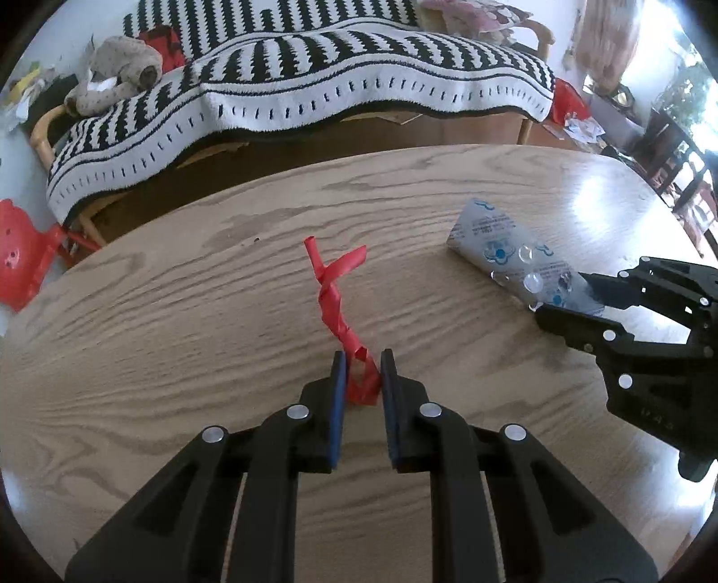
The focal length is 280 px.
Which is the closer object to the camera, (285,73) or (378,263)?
(378,263)

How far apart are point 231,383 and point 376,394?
75mm

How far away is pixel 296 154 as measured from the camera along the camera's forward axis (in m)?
0.989

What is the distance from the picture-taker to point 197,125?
1.506 feet

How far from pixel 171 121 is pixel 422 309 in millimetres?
662

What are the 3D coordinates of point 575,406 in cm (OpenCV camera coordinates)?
(12.7, 6.7, 11.5)

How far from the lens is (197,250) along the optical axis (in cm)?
17.3

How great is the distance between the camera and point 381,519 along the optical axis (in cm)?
9.5

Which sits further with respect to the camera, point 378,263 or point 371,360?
point 378,263

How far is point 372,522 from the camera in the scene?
94mm

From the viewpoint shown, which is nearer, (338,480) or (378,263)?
(338,480)

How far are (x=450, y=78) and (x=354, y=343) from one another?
73.1 cm

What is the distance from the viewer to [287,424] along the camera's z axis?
0.069 meters

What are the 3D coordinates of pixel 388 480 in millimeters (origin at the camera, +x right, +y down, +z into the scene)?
(13, 87, 105)

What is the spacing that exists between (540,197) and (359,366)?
0.217 metres

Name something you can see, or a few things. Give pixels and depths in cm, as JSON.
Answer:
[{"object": "wooden table", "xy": [179, 287], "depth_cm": 15.8}, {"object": "red twisted strip", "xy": [334, 302], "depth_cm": 12.8}]

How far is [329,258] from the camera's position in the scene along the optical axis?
6.55 inches

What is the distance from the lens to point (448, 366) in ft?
0.435
